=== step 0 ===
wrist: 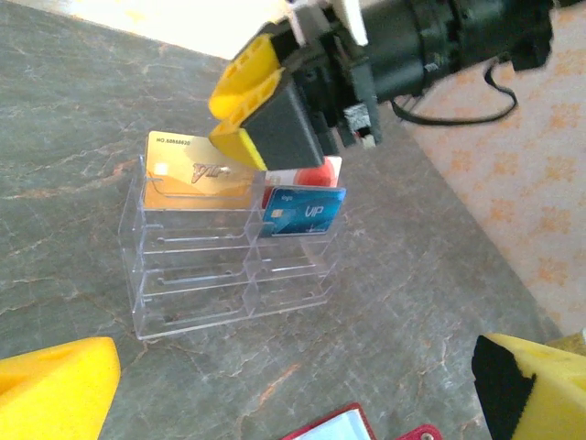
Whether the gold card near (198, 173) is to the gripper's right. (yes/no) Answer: no
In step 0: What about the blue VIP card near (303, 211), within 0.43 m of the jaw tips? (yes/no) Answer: yes
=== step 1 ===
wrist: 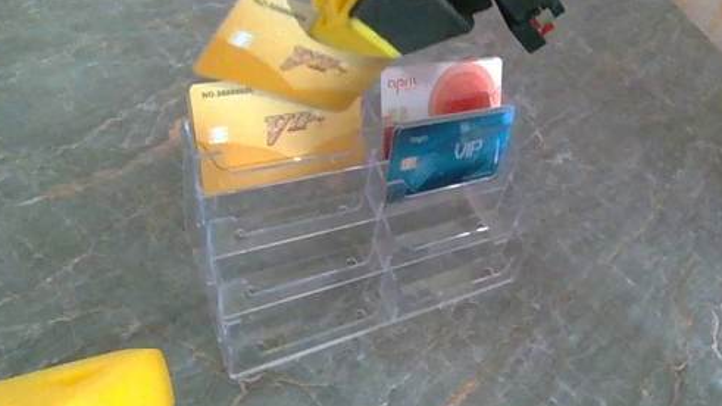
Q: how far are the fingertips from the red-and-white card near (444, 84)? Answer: roughly 0.28 m
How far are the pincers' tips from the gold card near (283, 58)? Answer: 0.21 m in a straight line.
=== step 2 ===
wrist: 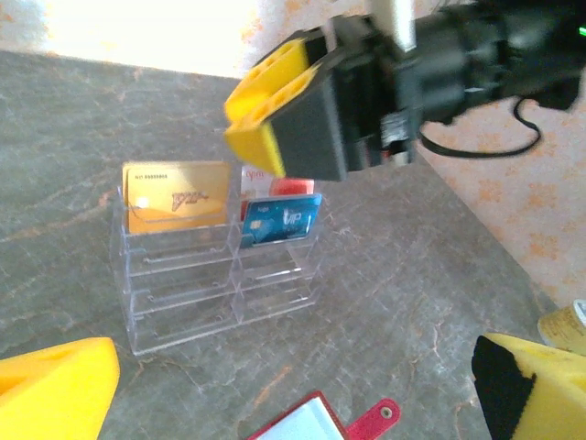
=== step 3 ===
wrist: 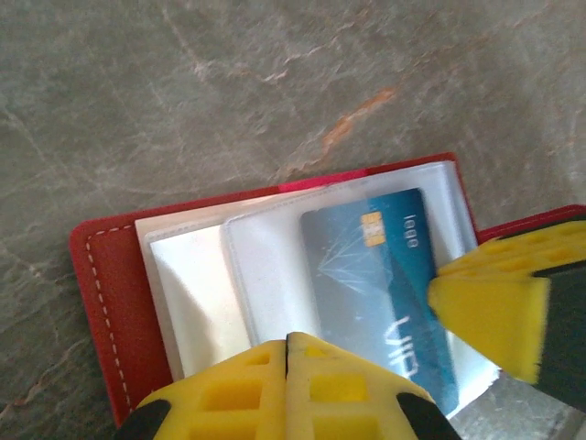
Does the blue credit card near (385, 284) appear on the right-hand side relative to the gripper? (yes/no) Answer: yes
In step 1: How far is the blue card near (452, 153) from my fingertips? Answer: 0.27 m away.
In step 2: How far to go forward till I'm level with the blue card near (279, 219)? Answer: 0.26 m ahead.
